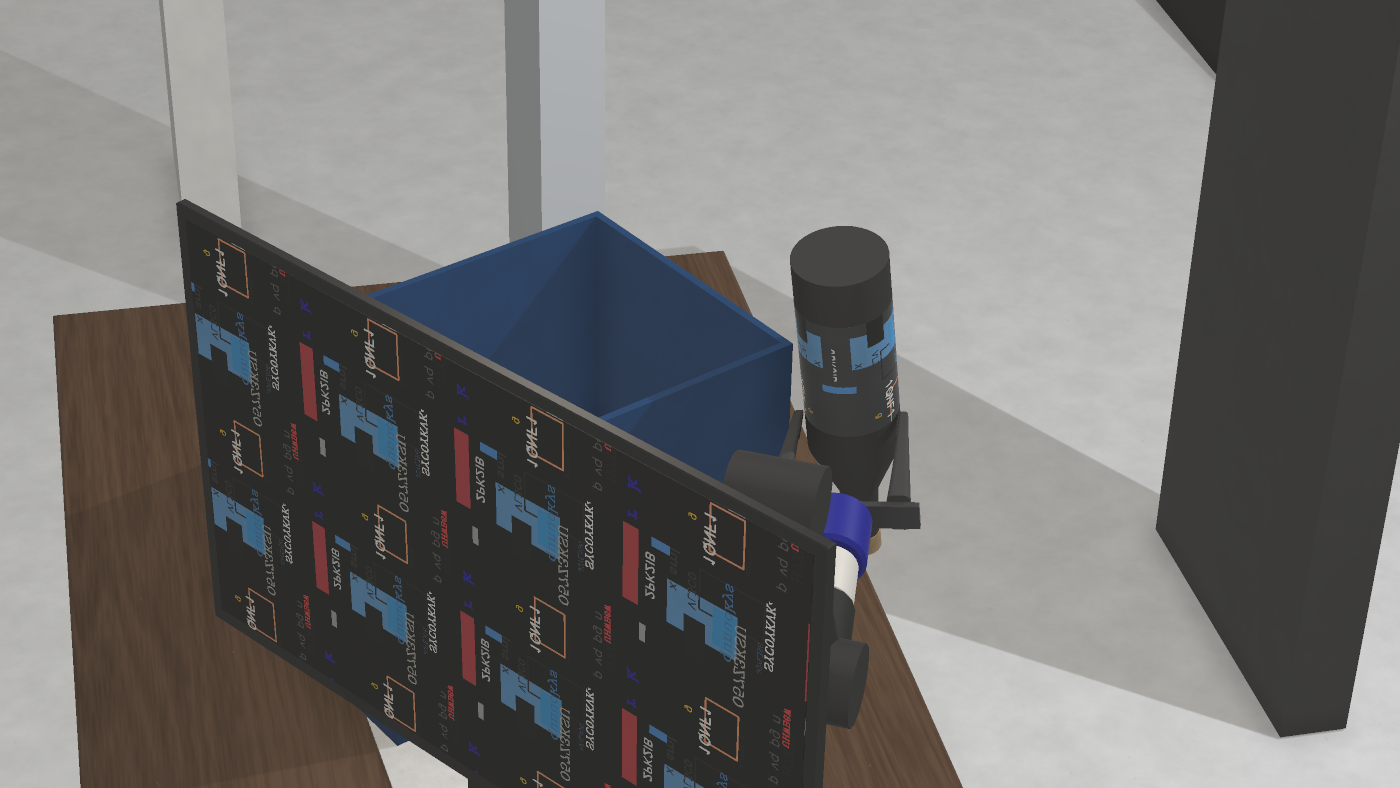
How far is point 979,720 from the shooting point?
138.98 inches

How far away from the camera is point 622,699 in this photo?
5.759ft

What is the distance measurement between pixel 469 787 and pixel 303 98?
3091 mm

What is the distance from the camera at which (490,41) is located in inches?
200.00

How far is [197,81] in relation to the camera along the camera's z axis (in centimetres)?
430.8

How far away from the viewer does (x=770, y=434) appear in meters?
2.26

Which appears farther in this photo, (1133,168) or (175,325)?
(1133,168)

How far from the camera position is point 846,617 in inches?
80.68

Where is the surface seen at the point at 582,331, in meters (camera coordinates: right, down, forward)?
(-0.102, -0.054, 2.440)

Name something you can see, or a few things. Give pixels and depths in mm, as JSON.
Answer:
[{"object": "bottle", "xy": [847, 356], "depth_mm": 2165}]

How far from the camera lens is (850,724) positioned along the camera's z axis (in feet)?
6.60

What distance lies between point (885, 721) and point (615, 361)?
43.7cm

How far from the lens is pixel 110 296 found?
4330mm

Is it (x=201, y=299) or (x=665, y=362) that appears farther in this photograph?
(x=665, y=362)

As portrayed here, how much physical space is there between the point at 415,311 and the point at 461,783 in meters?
0.41

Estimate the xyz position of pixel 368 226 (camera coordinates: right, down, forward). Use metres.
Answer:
(-0.531, -0.268, 4.522)

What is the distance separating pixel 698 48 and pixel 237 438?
3.21 metres

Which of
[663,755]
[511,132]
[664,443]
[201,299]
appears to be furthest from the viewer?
[511,132]
